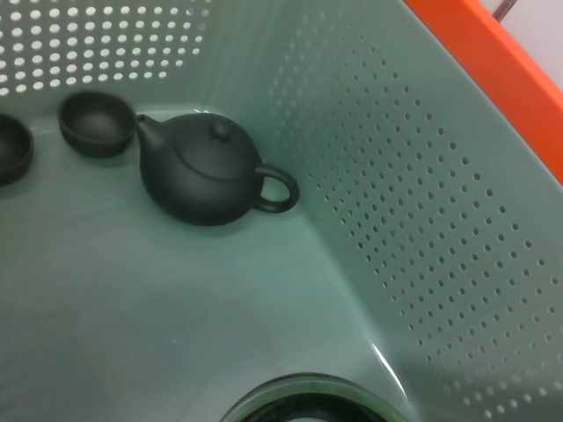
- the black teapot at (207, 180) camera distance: 33.7 cm.
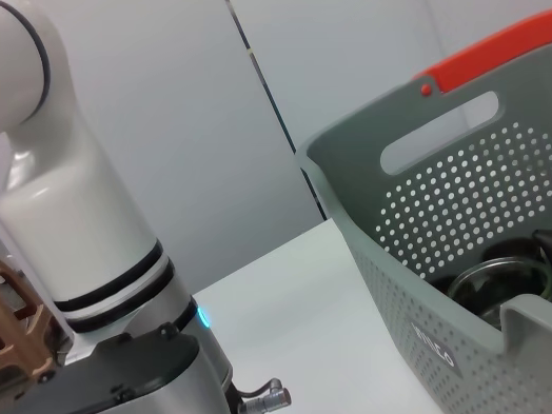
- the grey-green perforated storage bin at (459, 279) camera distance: 50.2 cm.
